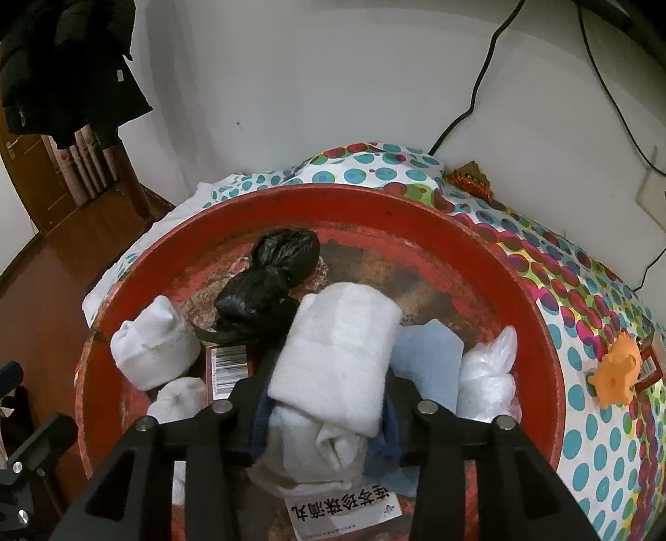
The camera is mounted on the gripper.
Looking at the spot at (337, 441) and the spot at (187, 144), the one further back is the spot at (187, 144).
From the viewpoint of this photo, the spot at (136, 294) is seventeen centimetres away.
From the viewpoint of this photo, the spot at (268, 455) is eight centimetres away.
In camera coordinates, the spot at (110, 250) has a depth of one hundred fifteen centimetres.
